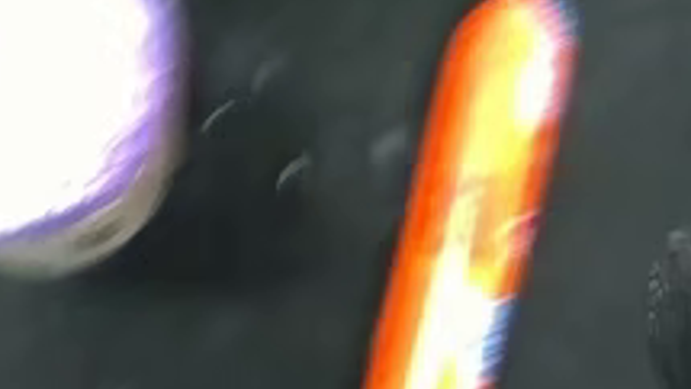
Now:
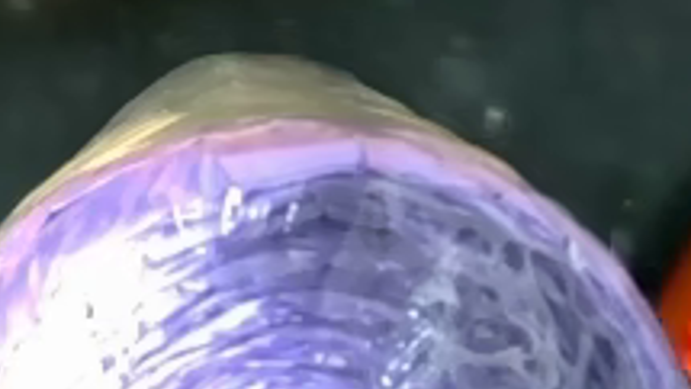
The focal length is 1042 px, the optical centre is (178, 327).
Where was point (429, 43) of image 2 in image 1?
[204, 35]
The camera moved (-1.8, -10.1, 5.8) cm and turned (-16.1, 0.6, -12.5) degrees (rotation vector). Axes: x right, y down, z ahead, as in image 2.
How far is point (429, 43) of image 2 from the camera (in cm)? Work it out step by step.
In image 1: (204, 35)
Lens distortion: small
Corrected for the turn = (204, 35) rotated by (16.1, -0.6, 12.5) degrees = (301, -301)
Parallax in y = -301 − 43 = -344 px
Pixels from centre = -301 − 327 = -628 px
Depth = (focal length × move down − pixels from centre × move ahead) ÷ parallax = (1042 × (-10.1) − (-628) × 5.8) ÷ (-344) = (-10524.2 − (-3642.4)) ÷ (-344) = -6881.8 ÷ (-344) = 20.0 cm
